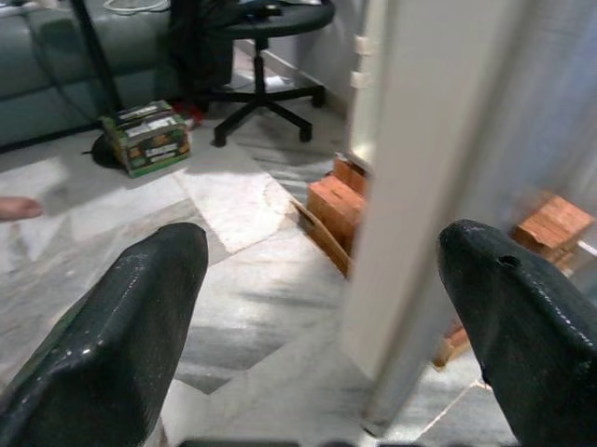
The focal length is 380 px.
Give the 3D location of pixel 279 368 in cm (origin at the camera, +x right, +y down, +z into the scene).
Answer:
(-4.7, 32.0, 83.5)

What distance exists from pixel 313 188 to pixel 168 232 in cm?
99.2

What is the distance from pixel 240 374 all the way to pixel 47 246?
70.9 centimetres

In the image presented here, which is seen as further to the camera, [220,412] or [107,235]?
[107,235]

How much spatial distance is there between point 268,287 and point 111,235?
516 mm

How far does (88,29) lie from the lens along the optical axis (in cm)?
120.1

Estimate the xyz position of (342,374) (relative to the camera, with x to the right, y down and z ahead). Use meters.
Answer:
(0.092, 0.330, 0.824)

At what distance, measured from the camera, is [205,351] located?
861 mm

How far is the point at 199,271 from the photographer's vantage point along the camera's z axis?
9.9cm

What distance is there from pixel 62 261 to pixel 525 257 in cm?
120.9

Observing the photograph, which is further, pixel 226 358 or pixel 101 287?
pixel 226 358

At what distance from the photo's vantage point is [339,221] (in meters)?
1.015

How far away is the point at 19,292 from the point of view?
976mm

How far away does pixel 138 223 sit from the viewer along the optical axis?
1.154m

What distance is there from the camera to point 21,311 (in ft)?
3.071

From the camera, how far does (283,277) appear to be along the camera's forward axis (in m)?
1.001

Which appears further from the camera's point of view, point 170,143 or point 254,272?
point 170,143

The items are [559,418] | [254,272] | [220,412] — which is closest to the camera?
[559,418]

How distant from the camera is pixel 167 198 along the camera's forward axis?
124.0 cm

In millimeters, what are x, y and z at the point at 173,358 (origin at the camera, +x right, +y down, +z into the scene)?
(-27, 29, 81)

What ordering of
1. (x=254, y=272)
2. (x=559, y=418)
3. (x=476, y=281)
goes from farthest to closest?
(x=254, y=272)
(x=476, y=281)
(x=559, y=418)
